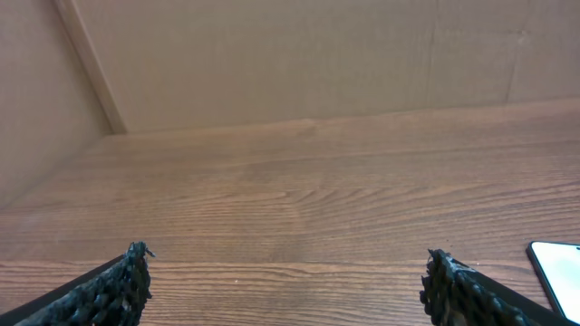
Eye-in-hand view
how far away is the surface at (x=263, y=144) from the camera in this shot That's 552mm.
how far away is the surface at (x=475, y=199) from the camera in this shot That's 348mm.
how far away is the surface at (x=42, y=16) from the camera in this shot That's 578mm.
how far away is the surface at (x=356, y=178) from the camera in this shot That's 417mm.
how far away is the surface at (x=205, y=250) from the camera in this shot That's 339mm.
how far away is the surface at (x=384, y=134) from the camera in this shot That's 517mm.
